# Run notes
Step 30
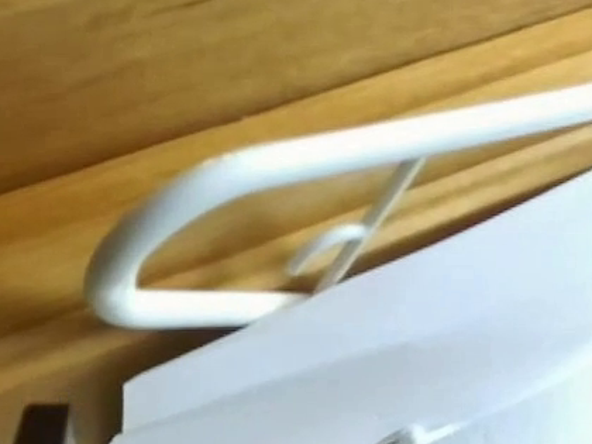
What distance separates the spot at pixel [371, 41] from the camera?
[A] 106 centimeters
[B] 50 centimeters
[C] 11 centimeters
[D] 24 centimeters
D

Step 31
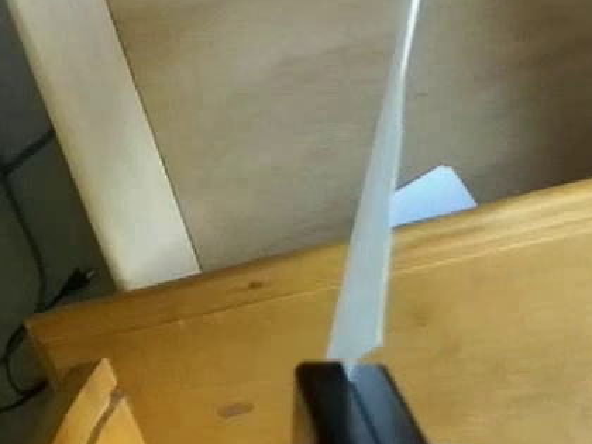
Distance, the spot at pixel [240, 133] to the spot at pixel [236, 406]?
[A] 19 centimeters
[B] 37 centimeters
A

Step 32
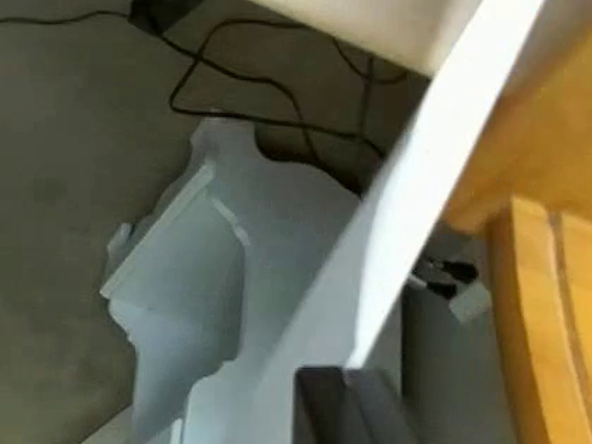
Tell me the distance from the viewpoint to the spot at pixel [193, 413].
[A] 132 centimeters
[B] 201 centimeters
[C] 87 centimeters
A

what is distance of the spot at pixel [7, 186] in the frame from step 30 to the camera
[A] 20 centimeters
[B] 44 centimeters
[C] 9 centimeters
A

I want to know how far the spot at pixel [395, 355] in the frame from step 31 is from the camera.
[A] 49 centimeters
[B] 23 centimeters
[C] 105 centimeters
A

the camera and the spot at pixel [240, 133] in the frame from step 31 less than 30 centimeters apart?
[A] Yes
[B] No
B

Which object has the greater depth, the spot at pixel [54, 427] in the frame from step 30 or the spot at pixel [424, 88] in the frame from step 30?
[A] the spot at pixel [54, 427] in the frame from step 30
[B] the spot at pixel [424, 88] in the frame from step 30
B

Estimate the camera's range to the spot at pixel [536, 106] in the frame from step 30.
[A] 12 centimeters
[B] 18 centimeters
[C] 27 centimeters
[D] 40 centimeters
B

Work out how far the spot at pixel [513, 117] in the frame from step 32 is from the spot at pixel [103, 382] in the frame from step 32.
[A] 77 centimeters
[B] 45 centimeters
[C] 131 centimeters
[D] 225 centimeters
D

